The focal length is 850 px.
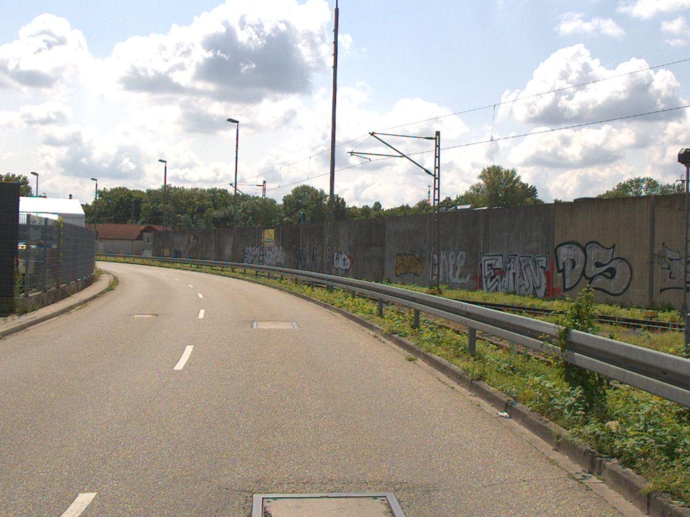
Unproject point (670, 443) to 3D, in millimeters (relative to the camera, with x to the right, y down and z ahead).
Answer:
(2232, 1214, 5849)

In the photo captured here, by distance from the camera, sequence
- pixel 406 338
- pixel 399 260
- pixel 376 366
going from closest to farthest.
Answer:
1. pixel 376 366
2. pixel 406 338
3. pixel 399 260

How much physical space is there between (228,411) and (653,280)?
1015 inches

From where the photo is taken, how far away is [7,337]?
15473 millimetres

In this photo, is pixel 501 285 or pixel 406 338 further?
pixel 501 285

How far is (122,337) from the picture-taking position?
15630mm

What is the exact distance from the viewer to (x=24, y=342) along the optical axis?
48.4ft

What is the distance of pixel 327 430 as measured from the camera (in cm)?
757

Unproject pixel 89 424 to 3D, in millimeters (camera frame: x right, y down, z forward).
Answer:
(-2341, 1451, 7754)

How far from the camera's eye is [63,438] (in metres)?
7.10

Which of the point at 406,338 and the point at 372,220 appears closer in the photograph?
the point at 406,338

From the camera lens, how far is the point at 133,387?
32.4ft

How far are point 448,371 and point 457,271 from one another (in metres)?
33.7

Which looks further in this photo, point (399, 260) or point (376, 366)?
point (399, 260)

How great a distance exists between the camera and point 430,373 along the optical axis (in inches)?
437

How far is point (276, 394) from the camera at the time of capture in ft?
31.3

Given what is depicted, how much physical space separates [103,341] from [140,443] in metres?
8.55

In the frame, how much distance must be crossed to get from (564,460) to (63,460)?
151 inches

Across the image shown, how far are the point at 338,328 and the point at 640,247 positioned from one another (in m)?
17.8

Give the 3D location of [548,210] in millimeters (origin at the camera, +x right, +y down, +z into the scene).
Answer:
(8880, -2003, 37037)

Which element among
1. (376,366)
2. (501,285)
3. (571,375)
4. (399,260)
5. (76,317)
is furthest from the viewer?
(399,260)

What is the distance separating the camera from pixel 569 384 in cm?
886

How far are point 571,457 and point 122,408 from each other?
4434mm
